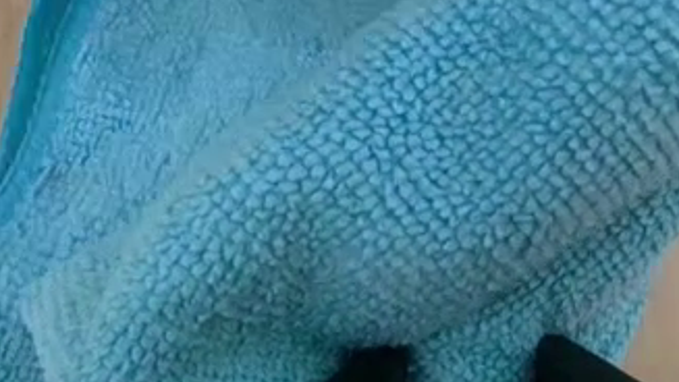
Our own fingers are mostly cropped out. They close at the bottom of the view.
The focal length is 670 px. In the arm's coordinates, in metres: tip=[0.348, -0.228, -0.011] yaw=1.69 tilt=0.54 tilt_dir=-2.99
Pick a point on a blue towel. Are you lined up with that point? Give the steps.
Blue towel: pixel (449, 335)
Going straight down, the gripper lands at: (464, 365)
Gap right in the picture ~ -0.003 m
Gap up in the picture ~ 0.004 m
Picture right, in the arm's axes = (cos(yaw), sin(yaw)) = (cos(1.69), sin(1.69)) = (-0.119, 0.993)
Picture up, in the arm's axes = (-sin(yaw), cos(yaw)) = (-0.993, -0.119)
Move = gap right * picture right + gap up * picture up = -0.003 * (-0.119, 0.993) + 0.004 * (-0.993, -0.119) = (-0.004, -0.003) m
New position = tip + move = (0.348, -0.228) + (-0.004, -0.003) = (0.344, -0.231) m
Distance to move = sqrt((-0.004)**2 + (-0.003)**2) = 0.005 m
Lined up (within 0.02 m)? 0.005 < 0.02, so yes
